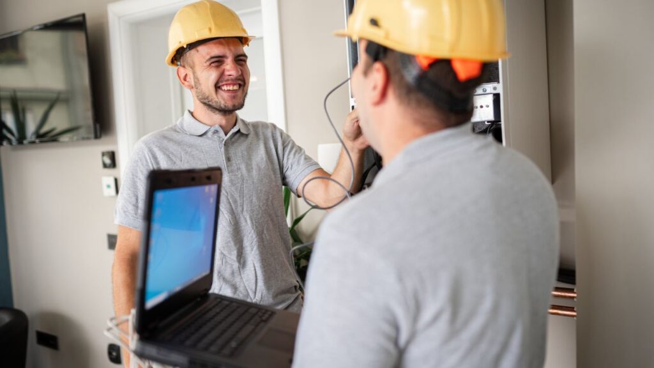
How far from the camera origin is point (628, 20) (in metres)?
1.02

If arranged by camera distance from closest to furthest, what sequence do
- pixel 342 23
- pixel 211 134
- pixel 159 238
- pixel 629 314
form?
pixel 159 238 < pixel 629 314 < pixel 211 134 < pixel 342 23

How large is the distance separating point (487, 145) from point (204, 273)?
0.58 m

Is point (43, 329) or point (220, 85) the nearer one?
point (220, 85)

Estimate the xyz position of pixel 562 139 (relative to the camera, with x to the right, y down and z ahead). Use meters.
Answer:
(0.90, -0.17, 1.71)

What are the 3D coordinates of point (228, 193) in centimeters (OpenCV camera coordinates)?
(-28, 3, 129)

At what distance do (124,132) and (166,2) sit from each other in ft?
2.60

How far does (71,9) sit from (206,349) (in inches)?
111

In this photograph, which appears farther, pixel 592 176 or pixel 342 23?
pixel 342 23

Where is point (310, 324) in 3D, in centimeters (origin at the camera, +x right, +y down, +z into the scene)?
(-2, 17, 54)

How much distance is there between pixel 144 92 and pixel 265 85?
2.54 feet

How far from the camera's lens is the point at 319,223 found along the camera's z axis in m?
2.05

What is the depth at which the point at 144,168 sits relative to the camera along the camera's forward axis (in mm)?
1263

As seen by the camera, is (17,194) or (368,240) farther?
(17,194)

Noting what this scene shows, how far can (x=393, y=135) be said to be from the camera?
2.05 feet

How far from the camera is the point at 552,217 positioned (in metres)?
0.63

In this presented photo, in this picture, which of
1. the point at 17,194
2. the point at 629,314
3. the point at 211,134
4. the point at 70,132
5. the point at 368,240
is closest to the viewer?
the point at 368,240

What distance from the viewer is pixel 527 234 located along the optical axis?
576 mm

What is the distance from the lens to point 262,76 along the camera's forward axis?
248 cm

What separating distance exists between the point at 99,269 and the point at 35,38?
1476 mm

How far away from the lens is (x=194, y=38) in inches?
51.4

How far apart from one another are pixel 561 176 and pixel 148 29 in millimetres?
2354

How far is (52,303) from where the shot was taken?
3.13m
